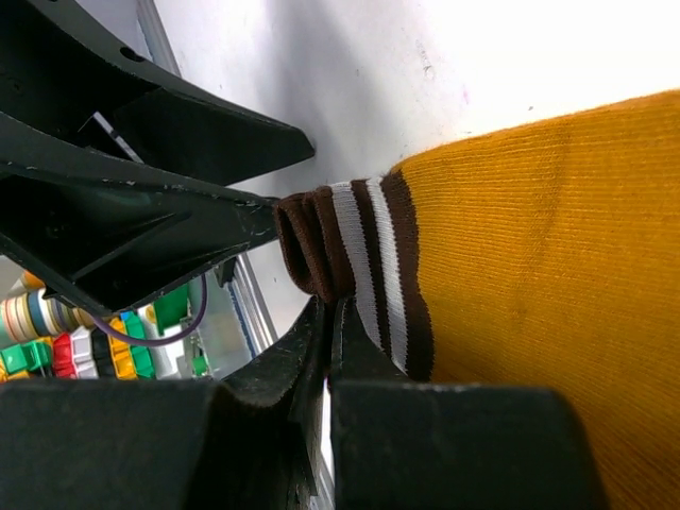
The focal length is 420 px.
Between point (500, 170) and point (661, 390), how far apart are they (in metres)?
0.052

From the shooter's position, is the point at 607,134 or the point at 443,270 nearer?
the point at 607,134

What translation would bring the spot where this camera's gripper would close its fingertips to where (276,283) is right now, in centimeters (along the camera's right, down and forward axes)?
(-4.3, 0.2, 13.1)

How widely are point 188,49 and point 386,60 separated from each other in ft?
0.962

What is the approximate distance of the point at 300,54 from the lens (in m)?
0.171

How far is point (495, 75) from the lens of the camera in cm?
9.1

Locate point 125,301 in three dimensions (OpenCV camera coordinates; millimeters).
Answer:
(-87, 19, 163)

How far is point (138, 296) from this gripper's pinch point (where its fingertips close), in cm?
7.8

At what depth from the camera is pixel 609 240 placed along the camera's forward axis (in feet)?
0.250

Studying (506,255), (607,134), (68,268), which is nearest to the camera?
(607,134)

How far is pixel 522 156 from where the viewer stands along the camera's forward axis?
8.8 cm

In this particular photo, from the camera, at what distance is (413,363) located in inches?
5.41

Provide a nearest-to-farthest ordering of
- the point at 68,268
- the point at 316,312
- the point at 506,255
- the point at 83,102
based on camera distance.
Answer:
1. the point at 506,255
2. the point at 316,312
3. the point at 68,268
4. the point at 83,102

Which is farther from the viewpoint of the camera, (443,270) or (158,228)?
(158,228)

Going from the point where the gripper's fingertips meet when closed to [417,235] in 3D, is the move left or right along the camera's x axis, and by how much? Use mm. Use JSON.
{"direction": "right", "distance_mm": 26}

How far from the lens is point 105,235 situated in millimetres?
153

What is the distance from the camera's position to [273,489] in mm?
59

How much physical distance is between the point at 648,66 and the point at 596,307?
0.043 m

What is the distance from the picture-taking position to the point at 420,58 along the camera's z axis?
0.110m

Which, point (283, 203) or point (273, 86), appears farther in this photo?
point (273, 86)

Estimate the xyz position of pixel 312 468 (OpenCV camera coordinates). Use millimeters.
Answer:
(-6, 38, 74)

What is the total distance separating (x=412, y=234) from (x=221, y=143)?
102 millimetres

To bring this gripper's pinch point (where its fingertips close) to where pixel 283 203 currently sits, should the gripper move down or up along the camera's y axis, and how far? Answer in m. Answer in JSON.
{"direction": "up", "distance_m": 0.035}

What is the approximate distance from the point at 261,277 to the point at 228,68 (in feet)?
0.469

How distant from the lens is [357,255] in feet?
0.451

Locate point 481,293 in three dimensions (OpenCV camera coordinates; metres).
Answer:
(0.034, 0.010, 0.107)

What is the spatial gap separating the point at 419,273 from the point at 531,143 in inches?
2.08
